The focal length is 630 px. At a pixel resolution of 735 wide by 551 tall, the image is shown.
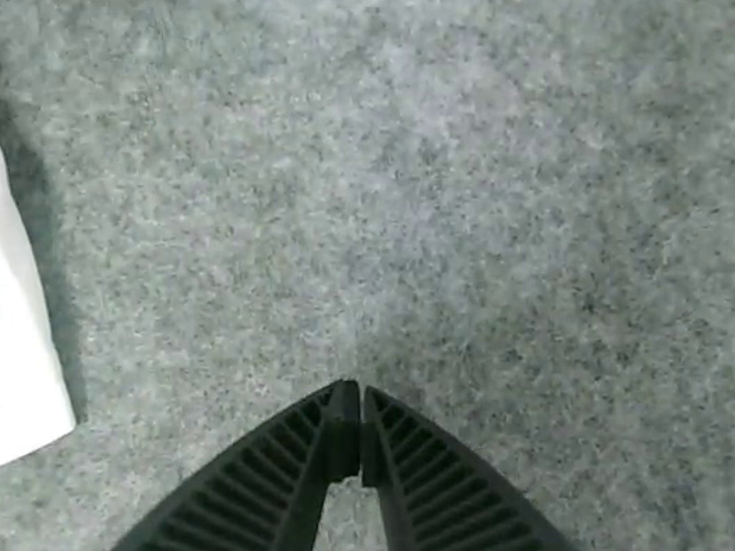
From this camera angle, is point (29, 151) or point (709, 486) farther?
point (29, 151)

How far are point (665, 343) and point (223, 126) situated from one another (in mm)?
114

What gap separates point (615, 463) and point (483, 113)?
0.276 ft

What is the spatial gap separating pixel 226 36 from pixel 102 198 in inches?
1.94

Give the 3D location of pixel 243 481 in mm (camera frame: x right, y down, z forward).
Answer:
(-20, 33, 100)

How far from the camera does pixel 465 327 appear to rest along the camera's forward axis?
5.51 inches

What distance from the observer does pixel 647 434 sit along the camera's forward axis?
5.19 inches

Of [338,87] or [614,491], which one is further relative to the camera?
[338,87]

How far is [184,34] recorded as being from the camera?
0.525 ft

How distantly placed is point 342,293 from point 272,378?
25 mm

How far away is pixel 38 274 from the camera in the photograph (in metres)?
0.155

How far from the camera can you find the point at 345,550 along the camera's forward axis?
0.136 m

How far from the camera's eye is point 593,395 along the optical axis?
13.4 cm

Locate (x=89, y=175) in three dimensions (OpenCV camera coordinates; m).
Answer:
(-0.067, -0.024, 0.157)

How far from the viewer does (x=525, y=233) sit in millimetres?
142

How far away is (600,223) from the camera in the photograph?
0.140 m

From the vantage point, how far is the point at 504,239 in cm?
14.2

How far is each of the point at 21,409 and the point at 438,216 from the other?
10.4 cm

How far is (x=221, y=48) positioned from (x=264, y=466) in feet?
0.343

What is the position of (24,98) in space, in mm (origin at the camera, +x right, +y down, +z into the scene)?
(-84, -44, 163)

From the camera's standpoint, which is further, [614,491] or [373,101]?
[373,101]
